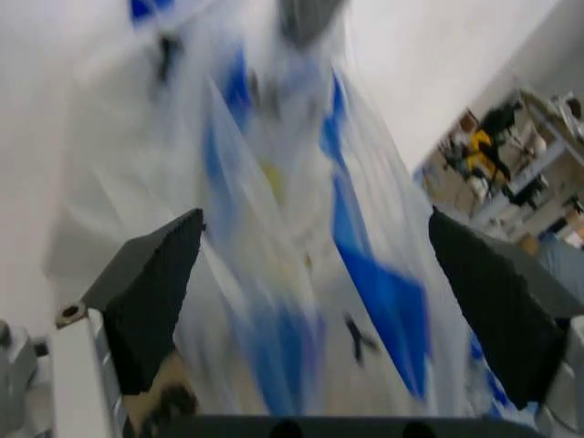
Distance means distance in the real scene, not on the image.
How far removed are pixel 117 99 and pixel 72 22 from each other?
5.1 cm

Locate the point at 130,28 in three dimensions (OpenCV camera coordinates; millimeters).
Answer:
(-126, -111, 228)

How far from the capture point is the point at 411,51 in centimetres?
41.9

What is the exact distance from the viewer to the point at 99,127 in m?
0.22

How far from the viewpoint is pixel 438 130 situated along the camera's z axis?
0.61 m

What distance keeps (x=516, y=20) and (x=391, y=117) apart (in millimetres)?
240

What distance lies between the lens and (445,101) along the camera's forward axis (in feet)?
1.83

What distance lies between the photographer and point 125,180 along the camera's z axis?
24.8 cm

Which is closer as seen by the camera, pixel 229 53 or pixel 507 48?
pixel 229 53

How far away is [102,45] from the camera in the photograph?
0.768ft

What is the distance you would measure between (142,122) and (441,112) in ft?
1.77

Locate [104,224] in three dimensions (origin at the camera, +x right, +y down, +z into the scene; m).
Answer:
(-0.162, 0.003, 0.254)

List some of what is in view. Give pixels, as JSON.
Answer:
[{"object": "garbage bag", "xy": [301, 275]}]

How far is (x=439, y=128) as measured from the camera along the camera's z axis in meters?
0.61

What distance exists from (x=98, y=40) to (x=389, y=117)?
1.354 ft

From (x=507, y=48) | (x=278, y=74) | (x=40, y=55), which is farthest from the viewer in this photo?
(x=507, y=48)

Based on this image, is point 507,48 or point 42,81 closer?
point 42,81

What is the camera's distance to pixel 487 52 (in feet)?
1.70
